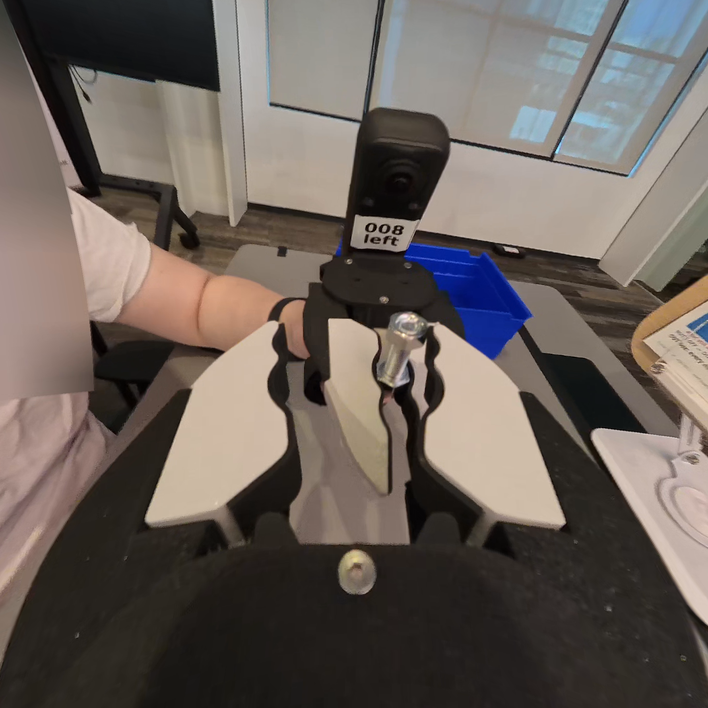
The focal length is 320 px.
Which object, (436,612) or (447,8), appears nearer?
(436,612)

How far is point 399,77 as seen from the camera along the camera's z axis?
7.399 feet

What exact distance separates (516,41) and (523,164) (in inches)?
30.23

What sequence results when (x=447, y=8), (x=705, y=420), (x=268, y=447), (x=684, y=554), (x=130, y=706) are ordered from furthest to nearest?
(x=447, y=8), (x=684, y=554), (x=705, y=420), (x=268, y=447), (x=130, y=706)

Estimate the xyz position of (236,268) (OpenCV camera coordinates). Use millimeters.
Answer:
(-234, -171, 641)

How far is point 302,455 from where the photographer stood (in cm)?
36.4

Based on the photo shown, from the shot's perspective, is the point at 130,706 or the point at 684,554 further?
the point at 684,554

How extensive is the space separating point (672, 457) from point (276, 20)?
296.7cm

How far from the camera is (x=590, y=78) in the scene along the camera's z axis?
2.247m

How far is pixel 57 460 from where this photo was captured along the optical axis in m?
0.325

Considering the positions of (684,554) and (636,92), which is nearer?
(684,554)

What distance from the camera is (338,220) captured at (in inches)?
111.95

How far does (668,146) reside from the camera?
245.1cm

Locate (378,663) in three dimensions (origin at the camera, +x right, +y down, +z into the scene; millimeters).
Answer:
(3, 39, 41)

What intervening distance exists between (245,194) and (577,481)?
3.078 meters

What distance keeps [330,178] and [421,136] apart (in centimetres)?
281.8

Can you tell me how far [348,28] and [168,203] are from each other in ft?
5.707

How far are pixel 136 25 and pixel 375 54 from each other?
1.667 metres

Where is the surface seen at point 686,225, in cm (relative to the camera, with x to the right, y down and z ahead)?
(271.9, -105.3, 255.9)

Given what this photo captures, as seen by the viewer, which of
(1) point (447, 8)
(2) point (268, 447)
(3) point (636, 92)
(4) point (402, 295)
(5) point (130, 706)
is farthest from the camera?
(3) point (636, 92)

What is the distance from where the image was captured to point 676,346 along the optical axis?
0.346 metres

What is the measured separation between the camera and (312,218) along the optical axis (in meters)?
2.827

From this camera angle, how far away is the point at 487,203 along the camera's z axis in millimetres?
2738
